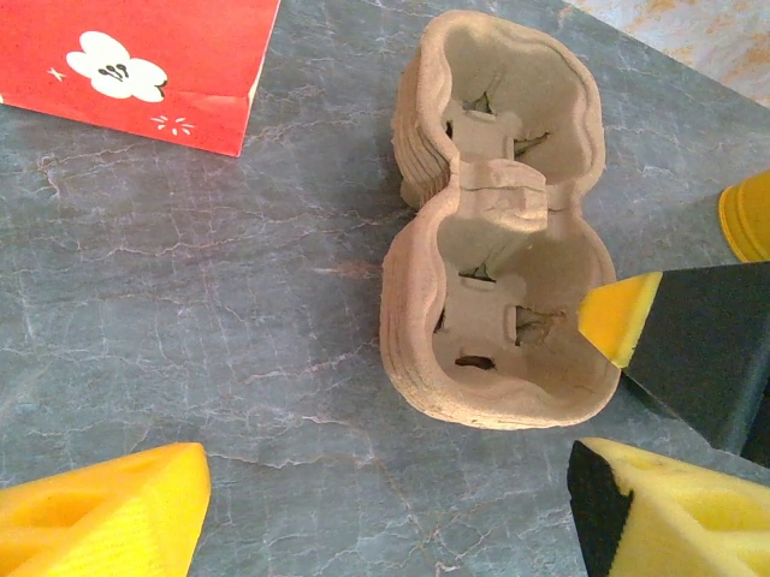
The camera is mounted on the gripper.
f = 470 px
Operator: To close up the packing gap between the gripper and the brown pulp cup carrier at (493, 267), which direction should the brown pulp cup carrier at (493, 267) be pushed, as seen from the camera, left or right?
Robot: left
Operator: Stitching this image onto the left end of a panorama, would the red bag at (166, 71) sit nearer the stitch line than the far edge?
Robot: no
